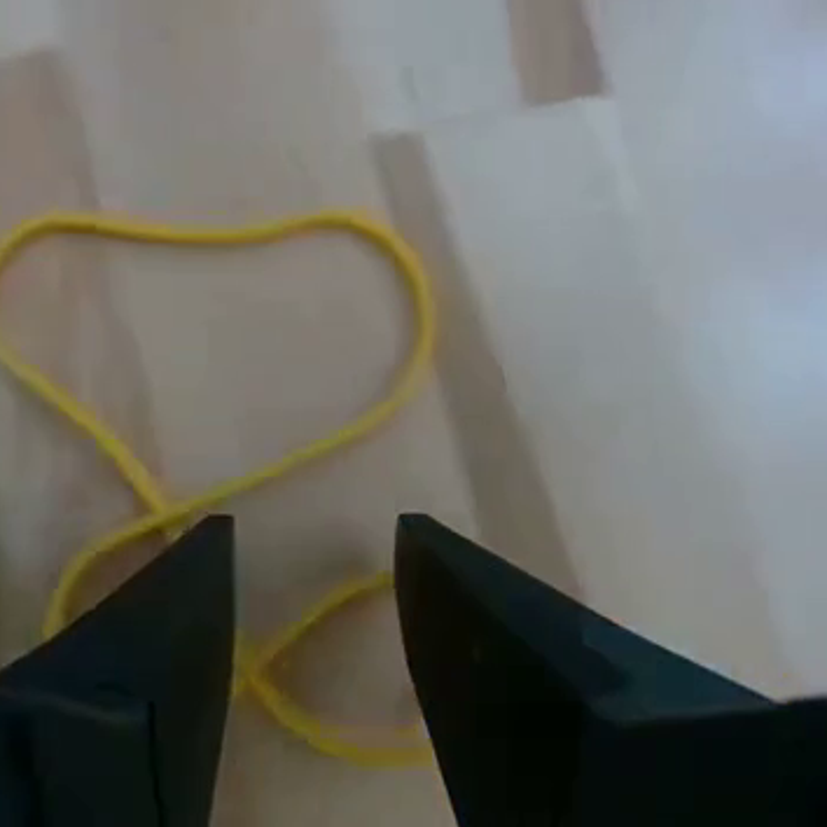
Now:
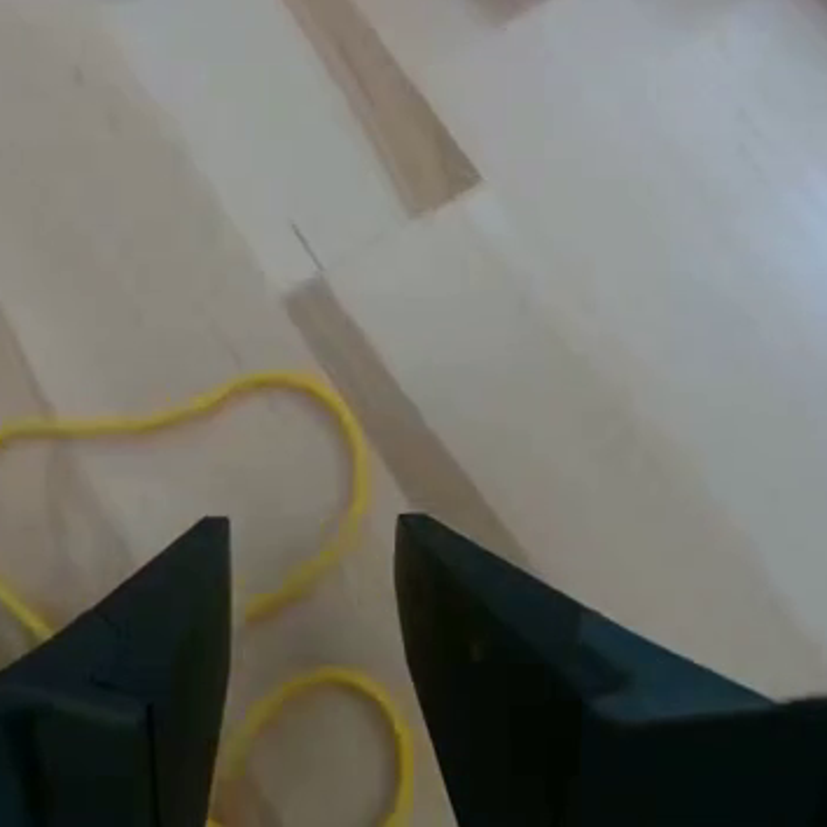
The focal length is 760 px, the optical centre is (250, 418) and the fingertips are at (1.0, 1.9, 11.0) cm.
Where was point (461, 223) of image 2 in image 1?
[577, 124]
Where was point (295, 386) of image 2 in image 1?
[365, 237]
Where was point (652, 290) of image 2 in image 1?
[742, 255]
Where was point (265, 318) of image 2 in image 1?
[347, 155]
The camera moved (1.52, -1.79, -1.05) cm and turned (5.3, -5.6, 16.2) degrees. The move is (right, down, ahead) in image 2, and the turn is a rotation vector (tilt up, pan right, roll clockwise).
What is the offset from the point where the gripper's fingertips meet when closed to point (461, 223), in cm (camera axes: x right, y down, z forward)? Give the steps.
Same point in image 1: (577, 124)
Lens distortion: small
Corrected for the turn = (577, 124) rotated by (-5.3, 5.6, -16.2) degrees = (566, 102)
Parallax in y = 102 - 223 = -121 px
Pixels from centre = 102 - 418 = -316 px
Depth = (focal length · move down - pixels from centre · move ahead) / parallax = (760 · (-1.79) - (-316) · (-1.05)) / (-121) = (-1360.4 - 331.8) / (-121) = -1692.2 / (-121) = 14.0 cm
Right of the camera = (x - centre x) · depth / focal length = (461 - 250) · 14.0 / 760 = 3.9 cm
Down from the camera = (y - centre y) · depth / focal length = (223 - 418) · 14.0 / 760 = -3.6 cm
Offset = (right, down, depth) - fingertips = (3.9, -3.6, 14.0) - (1.0, 1.9, 11.0) = (2.9, -5.5, 3.0) cm
Between the fingers? no
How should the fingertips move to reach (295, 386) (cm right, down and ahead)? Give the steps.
Same point in image 1: (365, 237)
Lens distortion: small
Corrected for the turn = (365, 237) rotated by (-5.3, 5.6, -16.2) degrees = (393, 272)
Parallax in y = 272 - 386 = -114 px
Pixels from centre = 272 - 418 = -146 px
Depth = (focal length · move down - pixels from centre · move ahead) / parallax = (760 · (-1.79) - (-146) · (-1.05)) / (-114) = (-1360.4 - 153.3) / (-114) = -1513.7 / (-114) = 13.3 cm
Right of the camera = (x - centre x) · depth / focal length = (295 - 250) · 13.3 / 760 = 0.8 cm
Down from the camera = (y - centre y) · depth / focal length = (386 - 418) · 13.3 / 760 = -0.6 cm
Offset = (right, down, depth) - fingertips = (0.8, -0.6, 13.3) - (1.0, 1.9, 11.0) = (-0.2, -2.5, 2.3) cm
Between the fingers? no
